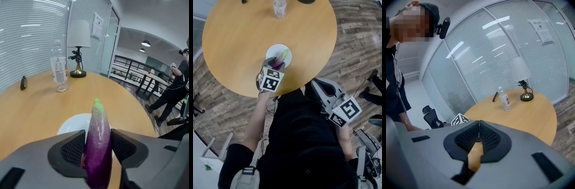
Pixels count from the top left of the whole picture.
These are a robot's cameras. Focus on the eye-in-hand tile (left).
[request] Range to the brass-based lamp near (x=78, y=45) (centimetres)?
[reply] I'd estimate 32.4 centimetres.
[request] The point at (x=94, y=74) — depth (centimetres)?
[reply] About 55.7 centimetres from the camera.
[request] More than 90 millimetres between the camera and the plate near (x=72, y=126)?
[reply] Yes
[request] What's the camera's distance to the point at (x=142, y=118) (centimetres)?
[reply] Looks like 21.3 centimetres.
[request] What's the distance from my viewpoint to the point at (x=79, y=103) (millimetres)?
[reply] Somewhere near 250 millimetres.
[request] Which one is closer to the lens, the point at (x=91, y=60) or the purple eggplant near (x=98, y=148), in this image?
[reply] The purple eggplant near (x=98, y=148) is in front.
